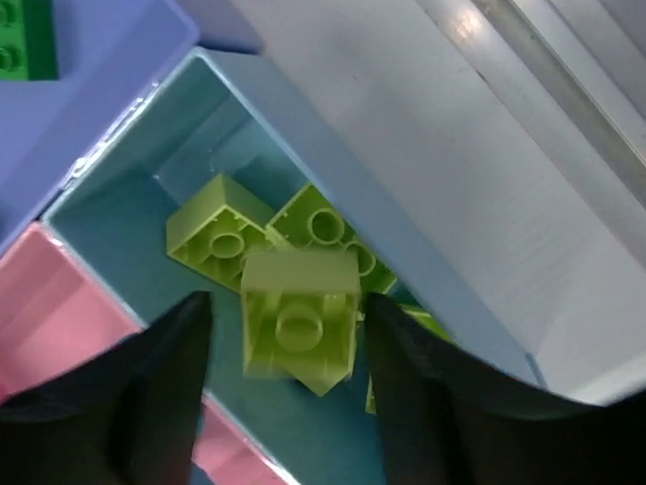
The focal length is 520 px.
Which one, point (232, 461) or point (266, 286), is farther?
point (232, 461)

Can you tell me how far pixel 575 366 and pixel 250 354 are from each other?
0.137 meters

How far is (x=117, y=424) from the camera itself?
69 mm

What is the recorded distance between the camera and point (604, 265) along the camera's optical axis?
0.674ft

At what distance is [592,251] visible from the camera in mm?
204

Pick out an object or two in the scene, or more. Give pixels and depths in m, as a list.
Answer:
- pink tray (15, 327): 0.246 m
- yellow-green brick (298, 320): 0.163 m
- light blue tray (253, 154): 0.206 m

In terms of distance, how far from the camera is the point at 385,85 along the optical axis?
0.195m

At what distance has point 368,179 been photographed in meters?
0.195

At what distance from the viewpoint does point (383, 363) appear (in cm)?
11.5

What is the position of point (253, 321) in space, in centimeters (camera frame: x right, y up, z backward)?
(-2.2, -2.5, -16.4)

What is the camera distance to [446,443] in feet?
0.228

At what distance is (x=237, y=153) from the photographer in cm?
20.6

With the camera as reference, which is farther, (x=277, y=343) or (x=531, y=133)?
(x=531, y=133)

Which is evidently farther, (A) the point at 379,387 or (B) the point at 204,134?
(B) the point at 204,134

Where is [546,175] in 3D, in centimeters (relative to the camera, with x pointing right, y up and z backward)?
(8.2, 2.5, -19.8)

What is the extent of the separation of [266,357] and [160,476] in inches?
2.96

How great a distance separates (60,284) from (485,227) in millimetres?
188

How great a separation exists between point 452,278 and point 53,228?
0.139 m
